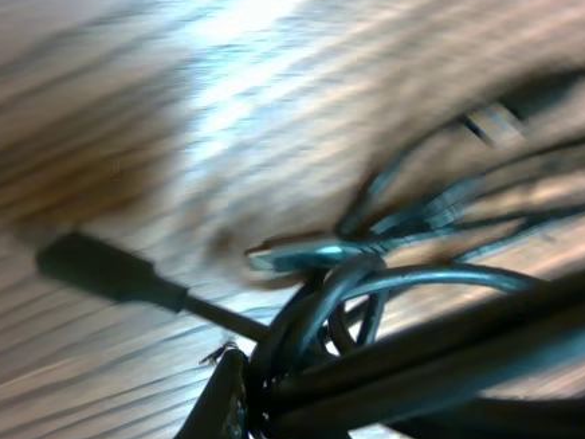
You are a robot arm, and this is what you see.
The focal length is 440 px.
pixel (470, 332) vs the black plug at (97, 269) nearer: pixel (470, 332)
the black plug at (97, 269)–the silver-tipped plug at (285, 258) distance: 5.7 cm
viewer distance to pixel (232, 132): 12.5 cm
